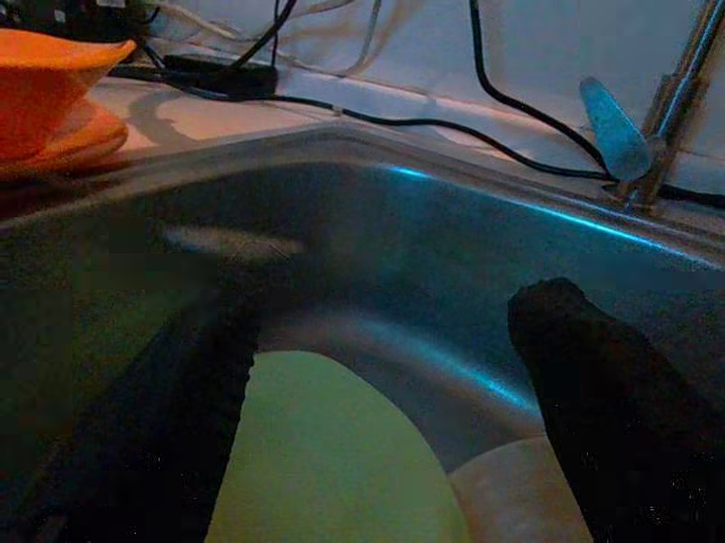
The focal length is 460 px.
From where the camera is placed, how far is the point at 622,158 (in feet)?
0.96

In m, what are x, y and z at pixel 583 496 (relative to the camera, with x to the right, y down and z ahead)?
(0.038, 0.039, 0.076)

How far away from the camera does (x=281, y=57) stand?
53.1cm

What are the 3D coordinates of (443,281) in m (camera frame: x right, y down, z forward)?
(0.068, 0.014, 0.372)

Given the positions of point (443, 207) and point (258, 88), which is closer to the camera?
point (443, 207)

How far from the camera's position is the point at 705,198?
334 mm

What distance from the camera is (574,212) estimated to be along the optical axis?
0.32 meters

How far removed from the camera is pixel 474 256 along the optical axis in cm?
35.4

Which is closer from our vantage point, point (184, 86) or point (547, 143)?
point (547, 143)

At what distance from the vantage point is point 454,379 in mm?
375

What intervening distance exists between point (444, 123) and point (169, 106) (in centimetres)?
27.0

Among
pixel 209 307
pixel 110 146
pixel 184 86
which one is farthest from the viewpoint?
pixel 184 86

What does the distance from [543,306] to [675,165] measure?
334 millimetres

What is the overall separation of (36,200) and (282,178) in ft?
0.53

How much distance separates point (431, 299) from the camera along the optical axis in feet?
1.25

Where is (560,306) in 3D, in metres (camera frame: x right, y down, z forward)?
(0.039, 0.008, 0.087)

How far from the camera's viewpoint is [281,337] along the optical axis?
386mm

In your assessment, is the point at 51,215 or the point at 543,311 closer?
the point at 543,311

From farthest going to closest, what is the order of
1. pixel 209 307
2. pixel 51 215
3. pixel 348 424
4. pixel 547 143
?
pixel 547 143
pixel 348 424
pixel 51 215
pixel 209 307

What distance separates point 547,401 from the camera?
0.09 metres

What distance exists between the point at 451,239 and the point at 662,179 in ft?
0.49

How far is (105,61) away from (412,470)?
299 mm
